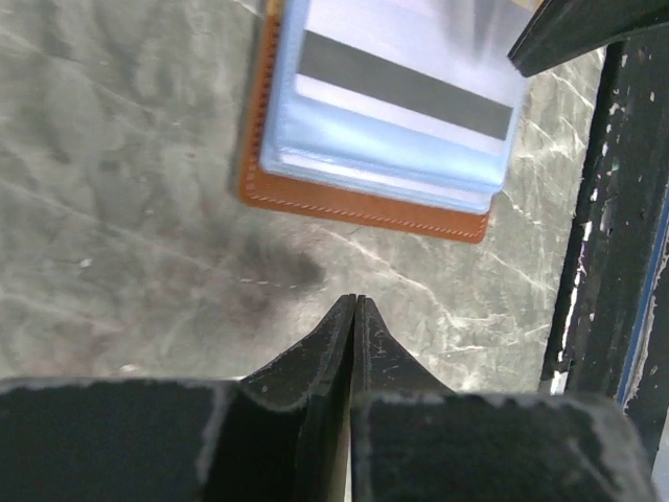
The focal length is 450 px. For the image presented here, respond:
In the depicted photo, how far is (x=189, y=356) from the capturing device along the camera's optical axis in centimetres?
15.7

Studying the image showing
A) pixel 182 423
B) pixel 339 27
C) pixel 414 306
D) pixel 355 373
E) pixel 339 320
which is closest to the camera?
pixel 182 423

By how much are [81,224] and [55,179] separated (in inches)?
0.54

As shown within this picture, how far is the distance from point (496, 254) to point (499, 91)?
0.07 metres

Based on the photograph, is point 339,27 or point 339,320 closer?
point 339,320

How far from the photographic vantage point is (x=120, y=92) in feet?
0.43

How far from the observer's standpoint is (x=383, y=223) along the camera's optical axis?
172 mm

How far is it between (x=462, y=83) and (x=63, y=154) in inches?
5.08

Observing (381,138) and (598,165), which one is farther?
(598,165)

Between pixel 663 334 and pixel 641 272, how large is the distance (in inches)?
1.97

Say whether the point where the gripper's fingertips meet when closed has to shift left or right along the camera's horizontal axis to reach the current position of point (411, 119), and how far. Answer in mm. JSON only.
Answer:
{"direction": "right", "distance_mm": 19}

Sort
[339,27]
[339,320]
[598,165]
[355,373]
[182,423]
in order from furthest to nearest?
1. [598,165]
2. [339,27]
3. [339,320]
4. [355,373]
5. [182,423]

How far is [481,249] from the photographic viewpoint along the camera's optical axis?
0.642 ft

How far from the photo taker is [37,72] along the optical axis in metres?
0.12

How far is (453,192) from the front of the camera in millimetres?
174

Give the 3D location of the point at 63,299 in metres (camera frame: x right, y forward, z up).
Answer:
(-0.079, 0.139, -0.014)

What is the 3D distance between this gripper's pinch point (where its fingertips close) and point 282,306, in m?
0.03

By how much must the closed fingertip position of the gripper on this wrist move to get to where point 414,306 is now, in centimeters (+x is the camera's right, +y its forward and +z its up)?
(2.6, 4.0, -0.5)

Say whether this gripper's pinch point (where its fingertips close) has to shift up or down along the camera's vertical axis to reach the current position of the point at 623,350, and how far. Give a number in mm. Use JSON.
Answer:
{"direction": "down", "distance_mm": 42}

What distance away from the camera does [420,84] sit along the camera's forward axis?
0.506 ft

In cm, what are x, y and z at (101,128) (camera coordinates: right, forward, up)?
(-6.5, 13.3, 3.5)

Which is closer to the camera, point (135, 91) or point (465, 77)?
point (135, 91)

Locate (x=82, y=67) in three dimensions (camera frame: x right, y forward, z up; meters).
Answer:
(-0.068, 0.128, 0.050)

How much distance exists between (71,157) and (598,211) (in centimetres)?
22.5

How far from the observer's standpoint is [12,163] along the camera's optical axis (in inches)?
5.00

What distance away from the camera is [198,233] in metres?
0.15

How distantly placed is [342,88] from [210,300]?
8.2 centimetres
